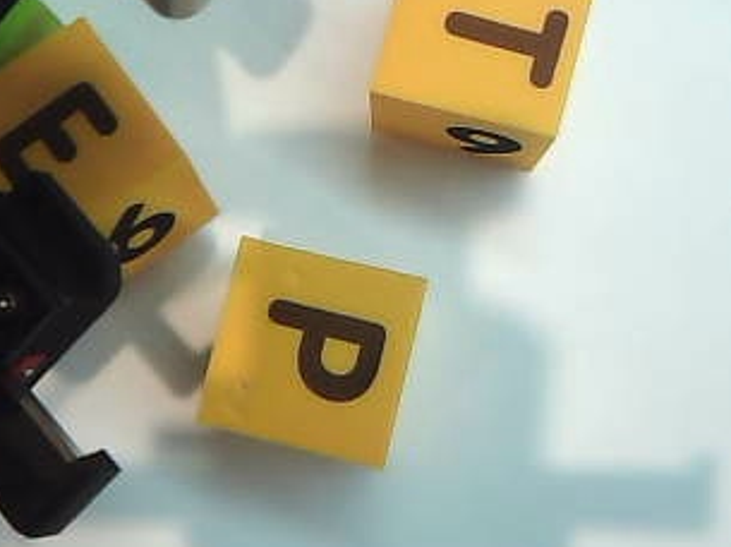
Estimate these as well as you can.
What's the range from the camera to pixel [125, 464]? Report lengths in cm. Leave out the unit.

32.8

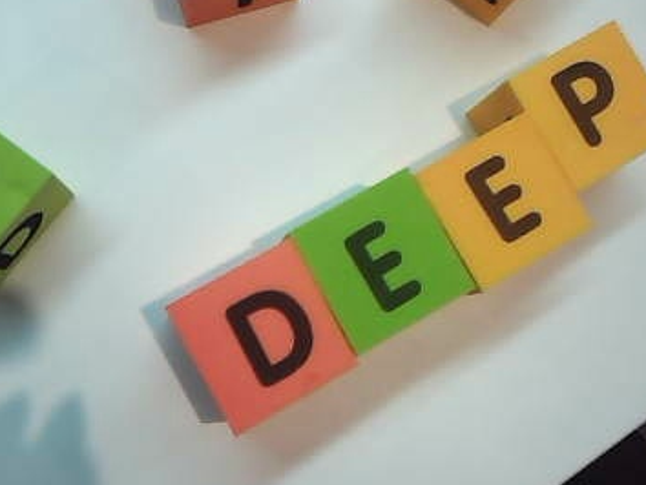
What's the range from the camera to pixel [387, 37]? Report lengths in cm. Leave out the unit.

35.8

